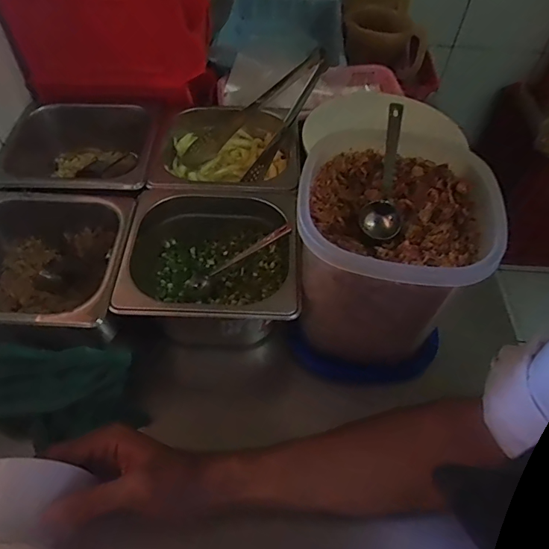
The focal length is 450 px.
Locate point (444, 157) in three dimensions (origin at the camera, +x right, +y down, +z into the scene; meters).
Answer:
(0.159, -0.110, 0.420)

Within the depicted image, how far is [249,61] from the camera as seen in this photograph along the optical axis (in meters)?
0.651

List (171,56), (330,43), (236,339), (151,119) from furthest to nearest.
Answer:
(330,43) → (151,119) → (171,56) → (236,339)

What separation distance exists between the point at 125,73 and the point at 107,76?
24 millimetres

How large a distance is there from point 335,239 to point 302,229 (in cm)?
5.2

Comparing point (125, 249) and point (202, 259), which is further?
point (202, 259)

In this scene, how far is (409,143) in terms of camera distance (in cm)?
42.0

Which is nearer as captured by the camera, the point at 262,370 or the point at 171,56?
the point at 262,370

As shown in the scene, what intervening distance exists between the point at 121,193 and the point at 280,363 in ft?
0.827

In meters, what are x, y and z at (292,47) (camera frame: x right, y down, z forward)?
(0.036, -0.470, 0.927)

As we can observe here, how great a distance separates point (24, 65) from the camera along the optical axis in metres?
0.549

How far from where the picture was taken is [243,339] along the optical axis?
0.480m

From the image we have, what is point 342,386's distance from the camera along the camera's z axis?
480mm

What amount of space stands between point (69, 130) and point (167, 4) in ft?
1.099

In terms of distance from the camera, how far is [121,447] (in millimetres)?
339

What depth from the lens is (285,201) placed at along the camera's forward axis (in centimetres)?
48.3

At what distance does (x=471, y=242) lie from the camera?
0.376 meters

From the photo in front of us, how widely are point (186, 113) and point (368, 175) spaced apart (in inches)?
11.08

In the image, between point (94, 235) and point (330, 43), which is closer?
point (94, 235)

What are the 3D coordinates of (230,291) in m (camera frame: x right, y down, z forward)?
(-0.049, 0.018, 0.493)

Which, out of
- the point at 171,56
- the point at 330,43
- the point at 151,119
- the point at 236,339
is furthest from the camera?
the point at 330,43

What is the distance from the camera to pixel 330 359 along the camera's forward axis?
1.551 ft

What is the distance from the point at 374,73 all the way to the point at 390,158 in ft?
1.141
